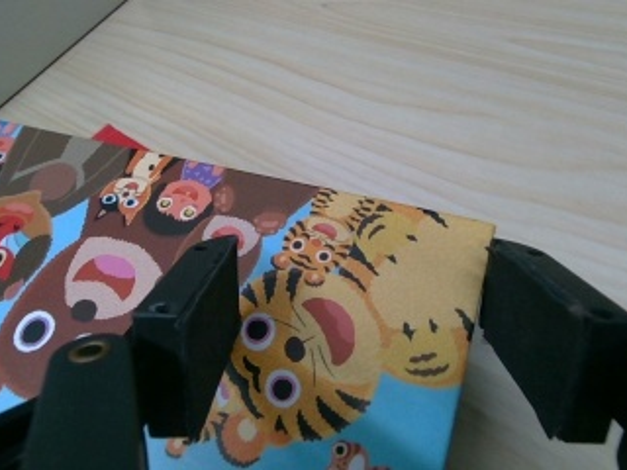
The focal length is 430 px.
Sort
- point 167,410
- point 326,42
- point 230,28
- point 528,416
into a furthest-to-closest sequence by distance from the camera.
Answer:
point 230,28 → point 326,42 → point 528,416 → point 167,410

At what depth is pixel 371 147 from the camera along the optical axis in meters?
0.171

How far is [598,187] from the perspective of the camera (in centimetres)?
14.3

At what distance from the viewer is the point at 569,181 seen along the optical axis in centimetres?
14.7

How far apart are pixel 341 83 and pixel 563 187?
0.103 meters

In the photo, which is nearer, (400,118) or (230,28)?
(400,118)

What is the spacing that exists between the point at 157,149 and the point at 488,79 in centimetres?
14.9

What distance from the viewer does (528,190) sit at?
14.8cm

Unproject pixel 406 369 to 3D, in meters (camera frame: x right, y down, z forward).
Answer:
(0.018, 0.026, 0.082)

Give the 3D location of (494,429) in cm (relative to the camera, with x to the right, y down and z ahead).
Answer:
(4.9, 5.2, 11.3)

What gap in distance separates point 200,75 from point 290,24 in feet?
0.181

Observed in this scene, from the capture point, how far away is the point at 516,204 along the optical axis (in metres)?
0.146

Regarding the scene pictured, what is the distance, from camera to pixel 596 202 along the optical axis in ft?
0.460

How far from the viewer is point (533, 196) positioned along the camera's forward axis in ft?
0.479

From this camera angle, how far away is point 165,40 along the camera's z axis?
9.50 inches

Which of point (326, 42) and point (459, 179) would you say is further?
point (326, 42)

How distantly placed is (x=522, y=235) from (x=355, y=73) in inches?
4.18

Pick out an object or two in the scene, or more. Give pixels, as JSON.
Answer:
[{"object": "book", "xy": [345, 314]}]
